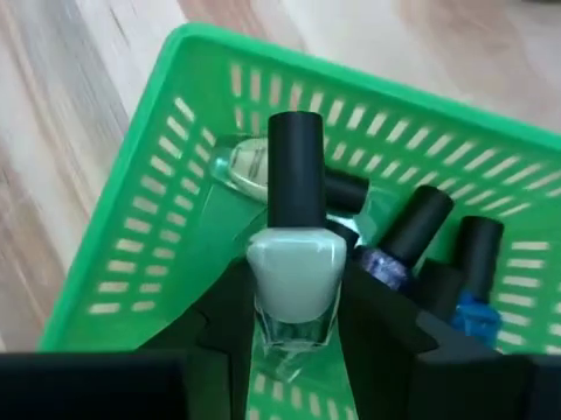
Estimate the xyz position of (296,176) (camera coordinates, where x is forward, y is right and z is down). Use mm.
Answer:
(101, 4, -9)

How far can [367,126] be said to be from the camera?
128 mm

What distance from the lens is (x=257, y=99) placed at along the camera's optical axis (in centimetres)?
13.3

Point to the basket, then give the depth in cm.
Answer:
(166, 186), 12.8 cm

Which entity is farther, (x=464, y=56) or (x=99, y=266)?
(x=464, y=56)

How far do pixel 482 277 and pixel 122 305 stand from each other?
129 millimetres

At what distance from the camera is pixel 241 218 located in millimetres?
158

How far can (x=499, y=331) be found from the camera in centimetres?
14.3

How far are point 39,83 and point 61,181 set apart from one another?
0.049 m

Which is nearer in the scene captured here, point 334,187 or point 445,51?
point 334,187

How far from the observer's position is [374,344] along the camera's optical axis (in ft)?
0.244

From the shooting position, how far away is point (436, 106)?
0.111 m

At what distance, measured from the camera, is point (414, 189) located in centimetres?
15.3

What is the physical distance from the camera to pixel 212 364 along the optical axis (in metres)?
0.049

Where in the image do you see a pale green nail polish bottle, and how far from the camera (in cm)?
(293,271), 9.8 cm

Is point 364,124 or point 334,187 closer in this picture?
point 364,124

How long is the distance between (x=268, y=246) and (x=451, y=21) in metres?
0.147

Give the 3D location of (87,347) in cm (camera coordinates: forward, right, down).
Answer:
(11.0, -5.8, 4.1)

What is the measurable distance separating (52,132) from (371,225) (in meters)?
0.146
